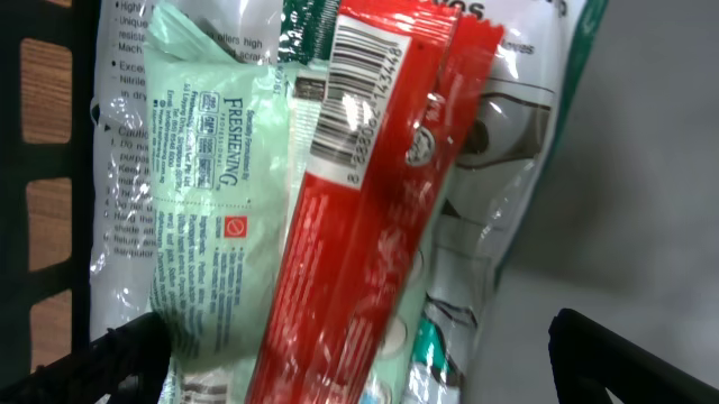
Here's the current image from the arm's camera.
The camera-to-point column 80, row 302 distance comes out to 11 centimetres.
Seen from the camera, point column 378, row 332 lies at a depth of 9 centimetres.
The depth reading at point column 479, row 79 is 7 centimetres.
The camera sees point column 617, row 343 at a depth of 7 centimetres.
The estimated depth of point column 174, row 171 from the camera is 8 centimetres.
